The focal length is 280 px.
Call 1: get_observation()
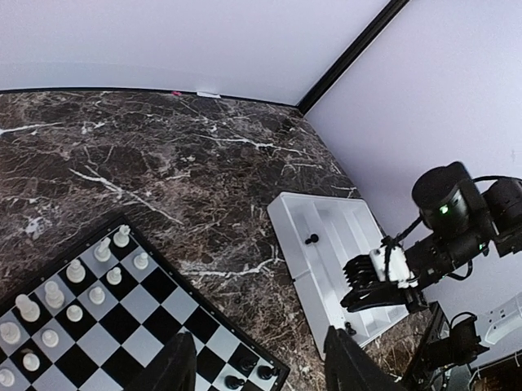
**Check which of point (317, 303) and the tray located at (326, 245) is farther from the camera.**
tray located at (326, 245)

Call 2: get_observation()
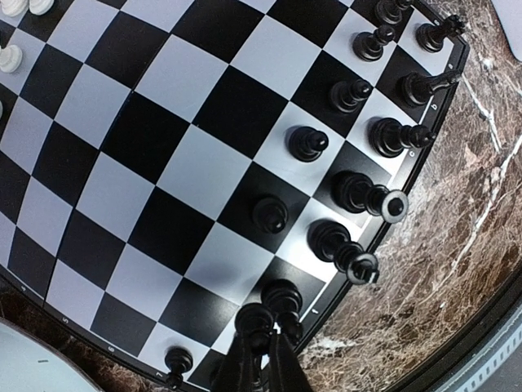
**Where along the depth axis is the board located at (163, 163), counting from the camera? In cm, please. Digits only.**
11.9

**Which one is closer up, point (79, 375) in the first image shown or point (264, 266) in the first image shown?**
point (79, 375) in the first image shown

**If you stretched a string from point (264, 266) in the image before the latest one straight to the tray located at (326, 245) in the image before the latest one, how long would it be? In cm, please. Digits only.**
13.0

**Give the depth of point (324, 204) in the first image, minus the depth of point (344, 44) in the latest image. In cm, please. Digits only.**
41.1

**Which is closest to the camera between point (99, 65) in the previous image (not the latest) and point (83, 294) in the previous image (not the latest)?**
point (83, 294) in the previous image (not the latest)

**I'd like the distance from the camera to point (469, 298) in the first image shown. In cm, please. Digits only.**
57.6

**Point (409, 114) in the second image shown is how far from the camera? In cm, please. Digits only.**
12.5

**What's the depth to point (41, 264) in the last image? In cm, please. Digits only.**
12.0

